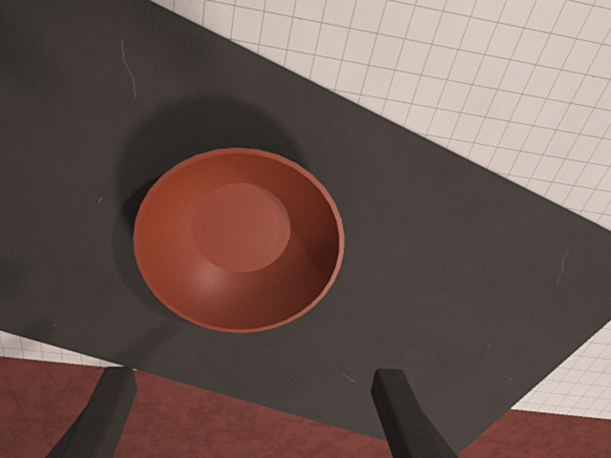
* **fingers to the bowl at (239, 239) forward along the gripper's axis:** 5.5 inches.
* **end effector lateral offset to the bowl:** Left by 0.5 inches.
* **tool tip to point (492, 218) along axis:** 5.7 inches.
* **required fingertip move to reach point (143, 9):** Left by 2.5 inches, then up by 5.2 inches, then forward by 5.6 inches.
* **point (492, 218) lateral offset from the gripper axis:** Right by 7.0 inches.
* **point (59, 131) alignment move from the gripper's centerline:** Left by 5.1 inches, then up by 2.5 inches.
